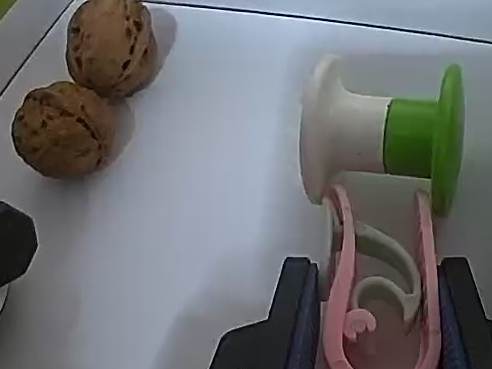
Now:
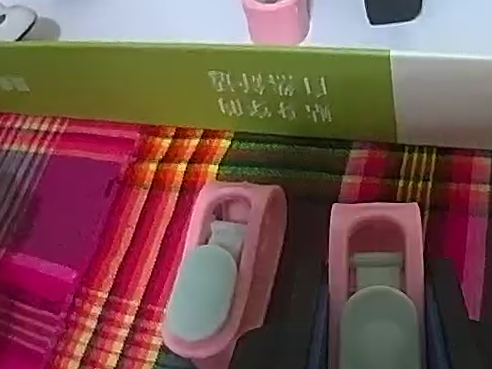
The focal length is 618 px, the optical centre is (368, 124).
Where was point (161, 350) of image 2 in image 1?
out of view
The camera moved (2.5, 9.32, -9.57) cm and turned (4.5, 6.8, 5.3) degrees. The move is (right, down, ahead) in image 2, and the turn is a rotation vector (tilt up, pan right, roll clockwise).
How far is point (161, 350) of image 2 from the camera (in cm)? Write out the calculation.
Match in image 1: out of view, so can't triangulate
Estimated depth ≈ 13.8 cm
